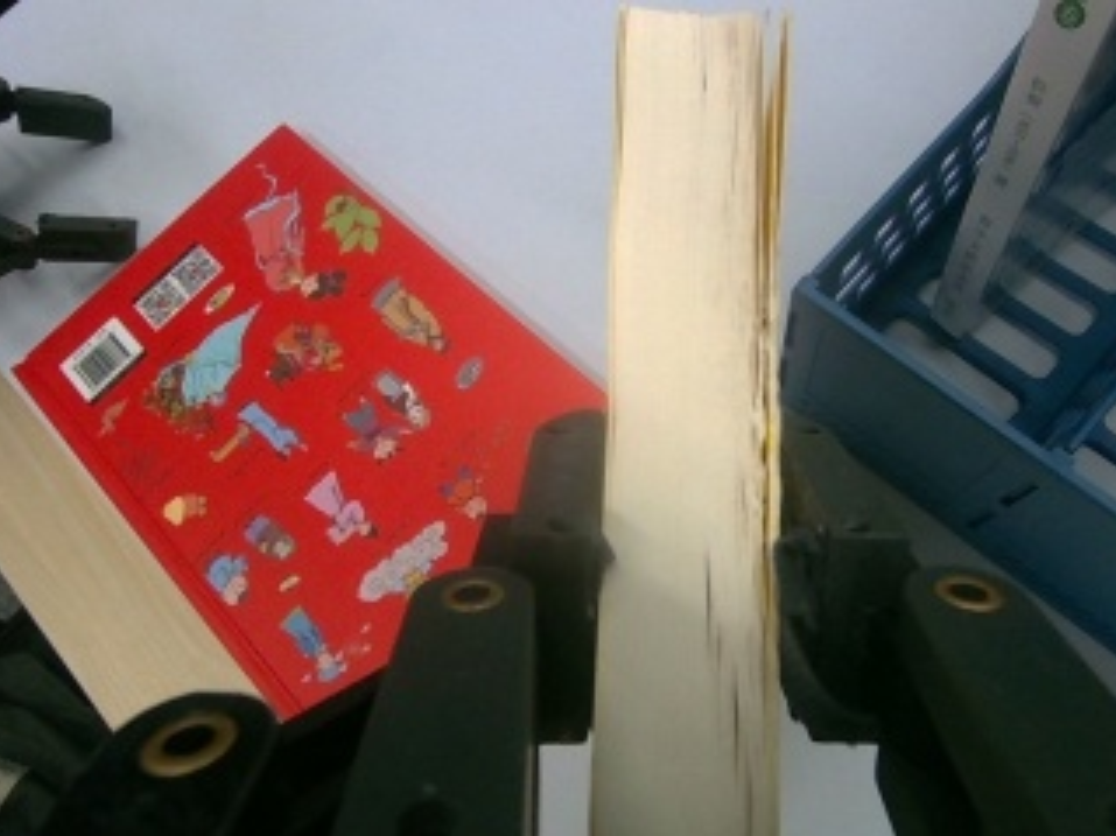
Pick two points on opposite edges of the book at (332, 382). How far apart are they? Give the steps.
True span: about 17.4 cm
Edge pixels: (158, 556), (453, 262)
Span in the image = sqrt((453 - 158)^2 + (556 - 262)^2) = 416 px
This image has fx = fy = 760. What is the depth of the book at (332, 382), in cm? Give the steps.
Distance from the camera = focal length * true span / span in the image = 760 * 17.4 / 416 = 31.8 cm
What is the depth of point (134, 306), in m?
0.355
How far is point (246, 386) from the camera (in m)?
0.331
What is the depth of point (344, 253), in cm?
34.5
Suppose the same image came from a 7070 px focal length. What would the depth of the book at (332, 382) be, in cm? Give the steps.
Distance from the camera = focal length * true span / span in the image = 7070 * 17.4 / 416 = 295.7 cm
